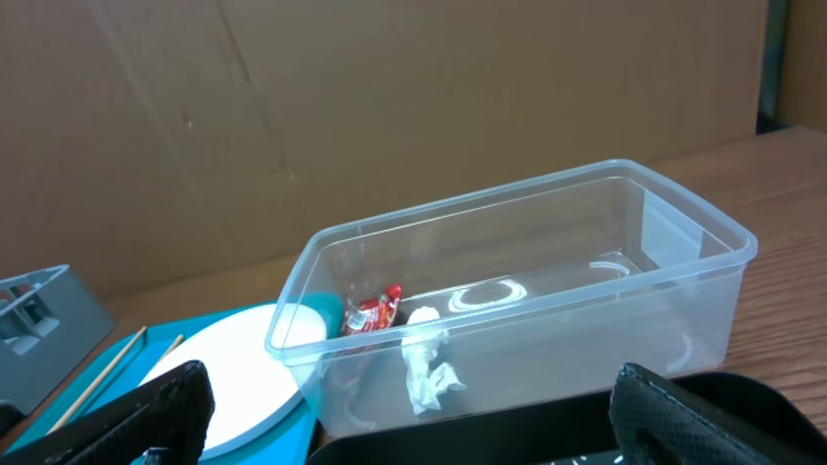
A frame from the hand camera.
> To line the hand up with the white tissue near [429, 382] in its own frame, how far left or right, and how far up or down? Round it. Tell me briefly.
Move 1 in to the right and 6 in down.
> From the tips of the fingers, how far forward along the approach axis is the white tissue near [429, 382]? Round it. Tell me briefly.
6 in from the fingertips.
